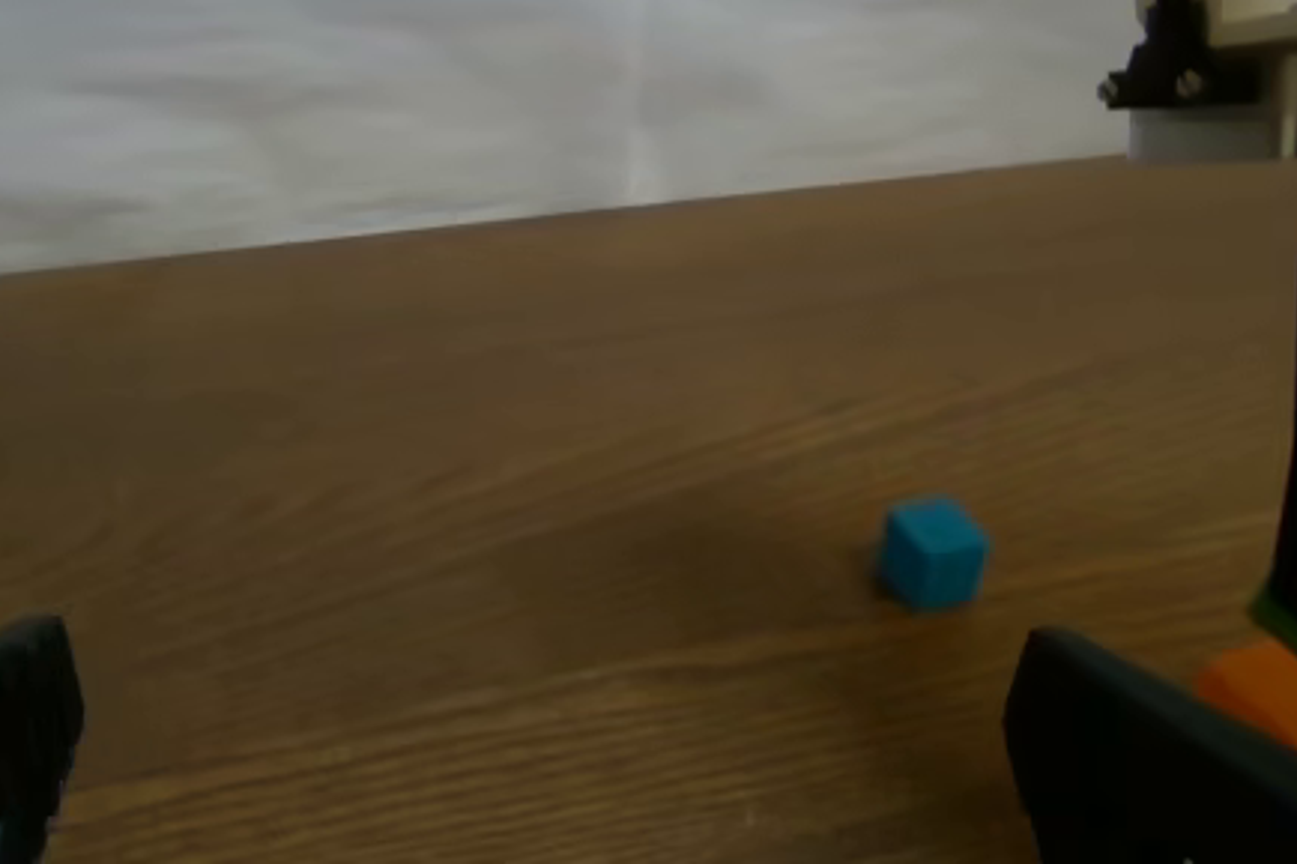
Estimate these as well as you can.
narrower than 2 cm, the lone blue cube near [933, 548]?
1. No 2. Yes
1.

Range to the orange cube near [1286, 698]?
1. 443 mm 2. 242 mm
2.

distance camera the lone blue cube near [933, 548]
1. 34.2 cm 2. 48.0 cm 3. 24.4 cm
1.

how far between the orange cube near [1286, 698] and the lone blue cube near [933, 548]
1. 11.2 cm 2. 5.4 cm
1.

